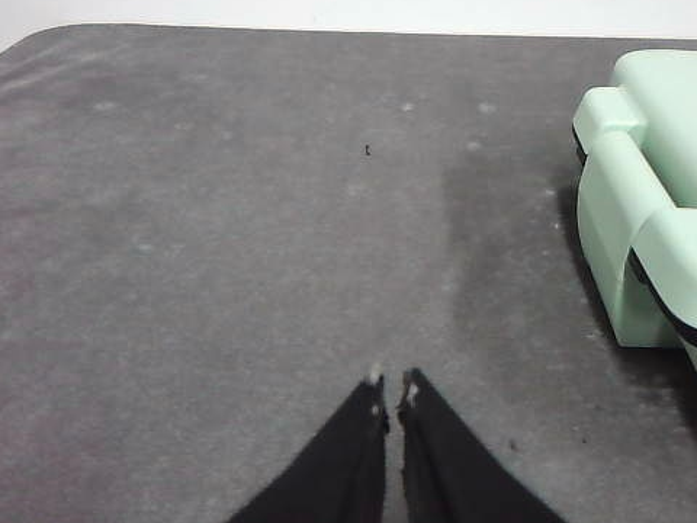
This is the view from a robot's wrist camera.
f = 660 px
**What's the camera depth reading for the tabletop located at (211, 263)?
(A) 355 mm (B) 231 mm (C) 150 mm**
(A)

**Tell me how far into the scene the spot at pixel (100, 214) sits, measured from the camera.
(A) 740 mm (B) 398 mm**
(B)

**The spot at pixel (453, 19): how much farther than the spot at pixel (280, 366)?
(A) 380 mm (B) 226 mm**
(A)

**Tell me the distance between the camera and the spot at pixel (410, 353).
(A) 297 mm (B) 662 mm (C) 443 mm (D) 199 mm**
(A)

